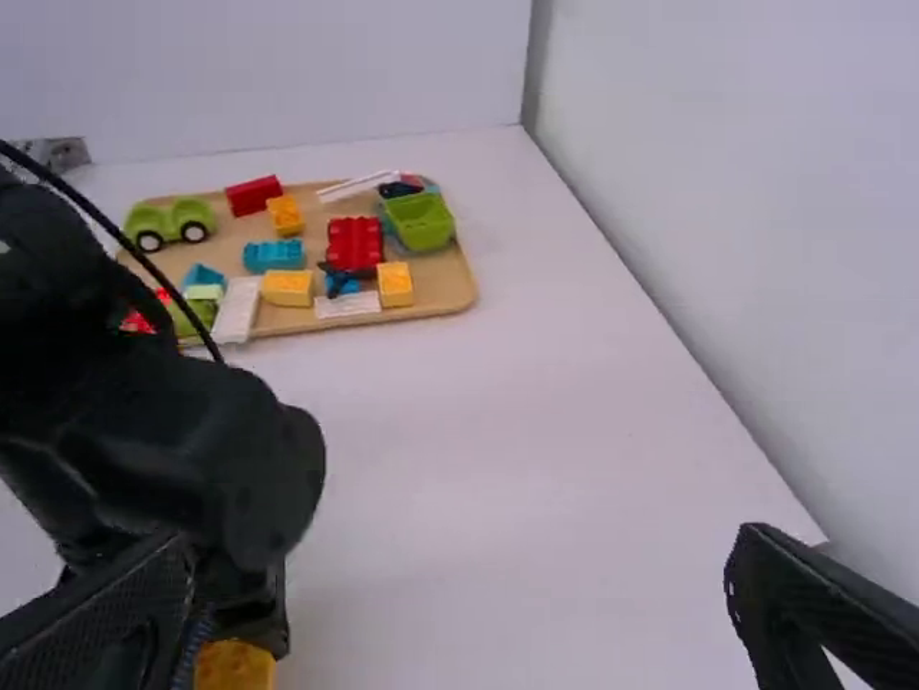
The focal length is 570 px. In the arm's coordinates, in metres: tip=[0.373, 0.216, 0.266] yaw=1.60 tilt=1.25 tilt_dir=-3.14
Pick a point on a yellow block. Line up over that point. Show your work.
Yellow block: at (233, 666)
Going straight down, the gripper lands: below the picture
Error right in the picture ~ -0.114 m
Error up in the picture ~ 0.054 m
Picture right, in the arm's axes = (cos(yaw), sin(yaw)) = (cos(1.60), sin(1.60)) = (-0.029, 1.000)
Picture up, in the arm's axes = (-sin(yaw), cos(yaw)) = (-1.000, -0.029)
Move = error right * picture right + error up * picture up = -0.114 * (-0.029, 1.000) + 0.054 * (-1.000, -0.029) = (-0.051, -0.116) m
Target = tip + move = (0.373, 0.216) + (-0.051, -0.116) = (0.322, 0.100) m
Length of the move = sqrt((-0.051)**2 + (-0.116)**2) = 0.127 m
Lined up to begin with (within 0.02 m)? 0.127 >= 0.02, so no
